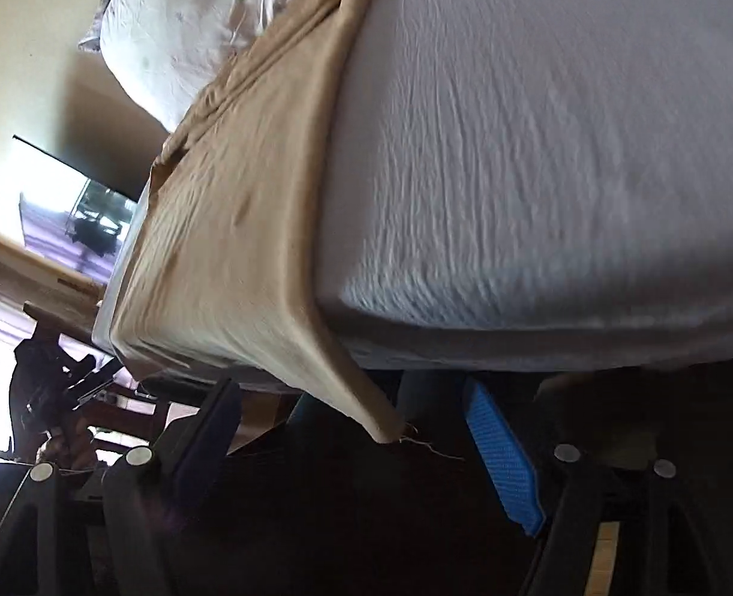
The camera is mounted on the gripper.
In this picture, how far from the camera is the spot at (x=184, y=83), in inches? 18.8 inches.
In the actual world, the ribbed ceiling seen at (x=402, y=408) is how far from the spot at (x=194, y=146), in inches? Not in the image.
